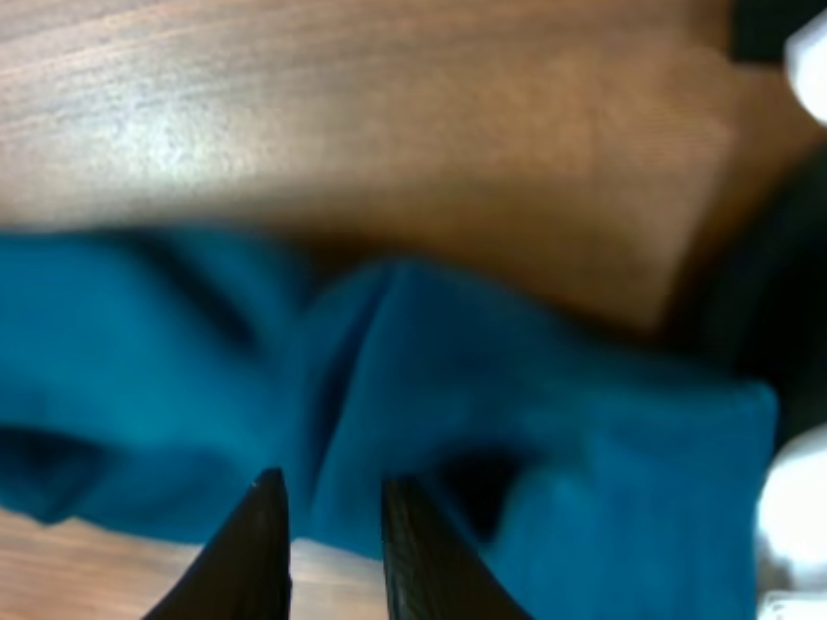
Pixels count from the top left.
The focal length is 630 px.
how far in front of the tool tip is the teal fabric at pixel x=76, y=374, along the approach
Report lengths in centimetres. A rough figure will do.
Projected onto the approach axis, the distance from the fingertips to the teal fabric at pixel x=76, y=374 comes to 22 centimetres.

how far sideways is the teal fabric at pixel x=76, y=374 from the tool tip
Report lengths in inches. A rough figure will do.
Measured left/right from the fingertips, the teal fabric at pixel x=76, y=374 sits 6 inches to the left.

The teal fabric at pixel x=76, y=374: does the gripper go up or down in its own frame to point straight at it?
For pointing at the teal fabric at pixel x=76, y=374, the required vertical shift in the end effector's frame is down.

